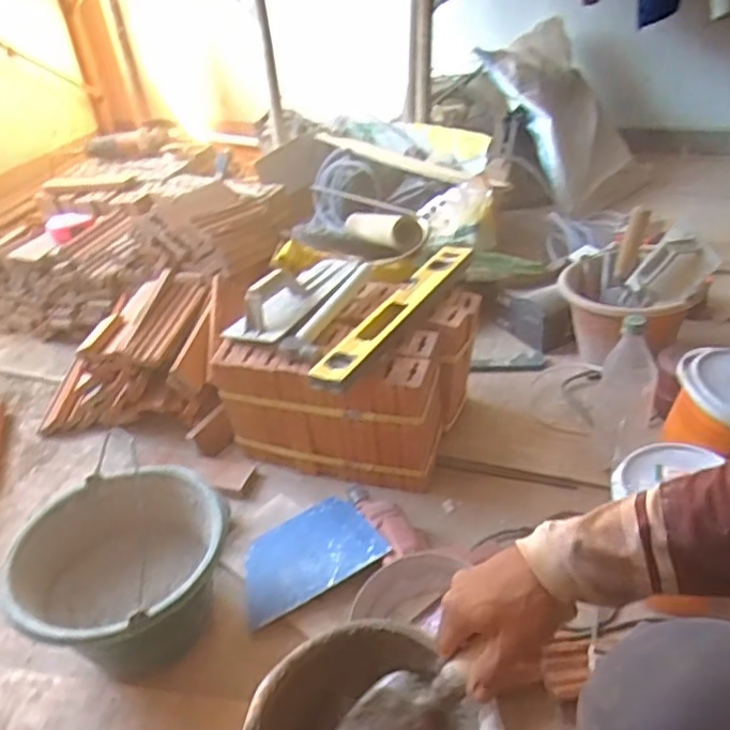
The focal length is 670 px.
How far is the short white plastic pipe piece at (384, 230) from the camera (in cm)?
155.5
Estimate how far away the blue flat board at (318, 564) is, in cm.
98.7
